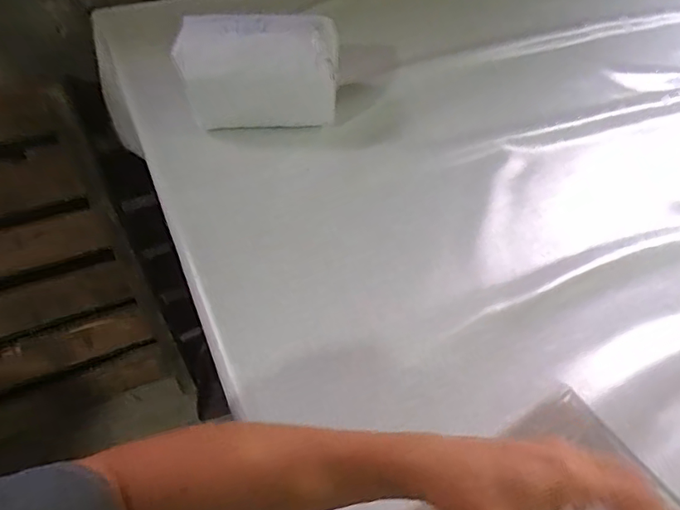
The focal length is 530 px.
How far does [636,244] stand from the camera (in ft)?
1.840

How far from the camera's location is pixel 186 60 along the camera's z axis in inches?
24.79

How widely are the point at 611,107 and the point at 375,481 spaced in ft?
2.211

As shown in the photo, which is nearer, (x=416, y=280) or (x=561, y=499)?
(x=561, y=499)

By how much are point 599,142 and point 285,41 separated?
422 millimetres

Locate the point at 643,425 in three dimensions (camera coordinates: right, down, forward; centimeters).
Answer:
(26.8, 15.0, 43.1)

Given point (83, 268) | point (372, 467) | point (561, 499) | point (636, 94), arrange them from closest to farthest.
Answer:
point (561, 499) → point (372, 467) → point (636, 94) → point (83, 268)

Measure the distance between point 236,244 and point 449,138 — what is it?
0.301 metres

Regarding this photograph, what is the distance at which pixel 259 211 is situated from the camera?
0.595 m

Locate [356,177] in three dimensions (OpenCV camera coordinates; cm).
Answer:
(2.2, -9.2, 63.2)

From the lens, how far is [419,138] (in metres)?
0.672

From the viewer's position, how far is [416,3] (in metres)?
0.924

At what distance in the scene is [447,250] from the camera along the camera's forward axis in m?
0.560

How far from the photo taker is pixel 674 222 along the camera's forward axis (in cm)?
58.8

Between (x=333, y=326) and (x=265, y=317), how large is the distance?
0.064 meters

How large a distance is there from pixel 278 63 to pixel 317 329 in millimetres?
321

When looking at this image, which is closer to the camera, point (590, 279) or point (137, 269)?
point (590, 279)

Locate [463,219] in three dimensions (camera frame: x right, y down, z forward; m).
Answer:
(0.141, -0.040, 0.587)

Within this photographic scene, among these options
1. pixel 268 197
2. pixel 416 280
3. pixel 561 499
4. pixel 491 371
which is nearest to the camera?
pixel 561 499

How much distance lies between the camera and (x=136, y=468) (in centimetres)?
32.9

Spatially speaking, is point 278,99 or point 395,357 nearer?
point 395,357

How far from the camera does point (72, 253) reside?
3.692ft

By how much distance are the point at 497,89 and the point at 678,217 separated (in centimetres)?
30.3
